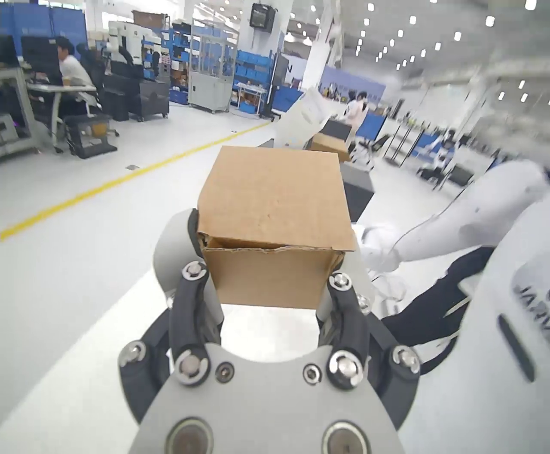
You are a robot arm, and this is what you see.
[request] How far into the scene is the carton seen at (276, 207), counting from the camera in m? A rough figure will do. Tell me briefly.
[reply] 0.1 m or so.
